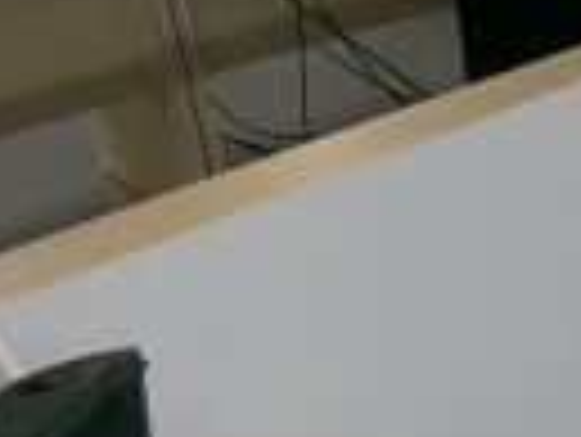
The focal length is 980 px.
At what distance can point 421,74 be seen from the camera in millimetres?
2291

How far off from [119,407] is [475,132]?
477 millimetres

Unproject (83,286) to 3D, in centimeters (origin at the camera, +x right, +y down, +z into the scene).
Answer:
(-8.7, 3.1, 45.4)

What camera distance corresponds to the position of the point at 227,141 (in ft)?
7.11

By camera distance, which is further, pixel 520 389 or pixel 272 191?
pixel 272 191

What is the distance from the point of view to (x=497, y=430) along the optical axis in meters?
0.31

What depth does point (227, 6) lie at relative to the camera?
6.014 feet

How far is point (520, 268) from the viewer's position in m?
0.40

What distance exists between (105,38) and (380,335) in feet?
4.81

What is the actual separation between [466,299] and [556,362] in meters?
0.06

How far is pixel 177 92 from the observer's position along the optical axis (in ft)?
6.07

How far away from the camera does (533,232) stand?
0.43 metres

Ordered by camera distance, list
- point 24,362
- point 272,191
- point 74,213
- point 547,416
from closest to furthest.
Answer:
1. point 547,416
2. point 24,362
3. point 272,191
4. point 74,213

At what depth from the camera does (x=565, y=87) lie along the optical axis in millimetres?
590

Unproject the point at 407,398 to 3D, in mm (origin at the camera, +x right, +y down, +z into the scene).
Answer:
(41, 62, 336)

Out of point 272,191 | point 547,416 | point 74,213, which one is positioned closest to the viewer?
point 547,416

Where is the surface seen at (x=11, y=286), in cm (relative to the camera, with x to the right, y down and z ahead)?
(-13.1, 3.5, 51.2)

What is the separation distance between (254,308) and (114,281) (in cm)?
7.5

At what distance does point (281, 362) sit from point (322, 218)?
0.400 feet

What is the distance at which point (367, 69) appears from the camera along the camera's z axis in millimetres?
2079

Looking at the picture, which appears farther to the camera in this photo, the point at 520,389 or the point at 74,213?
the point at 74,213

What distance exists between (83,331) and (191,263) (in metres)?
0.06

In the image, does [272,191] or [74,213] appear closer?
[272,191]
